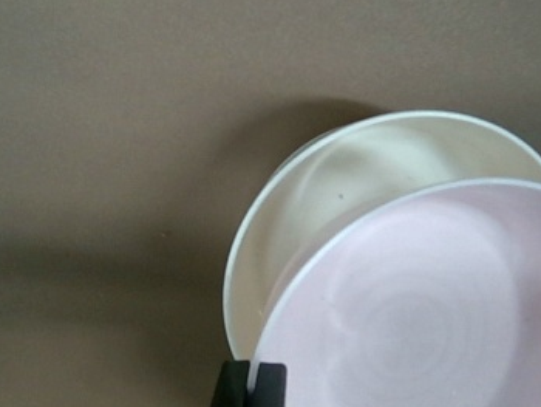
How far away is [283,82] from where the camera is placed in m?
0.209

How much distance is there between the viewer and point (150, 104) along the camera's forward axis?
0.206 metres

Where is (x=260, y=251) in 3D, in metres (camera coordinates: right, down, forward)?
(-0.003, 0.017, 0.209)

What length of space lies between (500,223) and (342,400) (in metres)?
0.070

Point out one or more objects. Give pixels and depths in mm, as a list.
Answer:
- white bowl (347, 189): 199 mm
- pink bowl (473, 336): 177 mm

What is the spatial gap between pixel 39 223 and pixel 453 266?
142 mm

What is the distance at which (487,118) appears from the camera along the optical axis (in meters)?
0.220

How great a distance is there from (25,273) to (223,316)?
0.074 metres

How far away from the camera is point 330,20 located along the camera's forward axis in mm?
204

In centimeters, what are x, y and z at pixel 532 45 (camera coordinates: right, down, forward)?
(9.6, -5.8, 21.5)

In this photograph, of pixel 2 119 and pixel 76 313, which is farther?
pixel 76 313

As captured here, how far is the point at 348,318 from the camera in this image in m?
0.177

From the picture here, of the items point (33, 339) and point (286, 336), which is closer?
point (286, 336)

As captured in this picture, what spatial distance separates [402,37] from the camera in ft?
0.686

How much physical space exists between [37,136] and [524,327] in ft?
0.549

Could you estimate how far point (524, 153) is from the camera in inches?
8.06

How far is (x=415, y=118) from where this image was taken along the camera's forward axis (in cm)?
19.8

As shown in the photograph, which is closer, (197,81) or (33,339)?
(197,81)
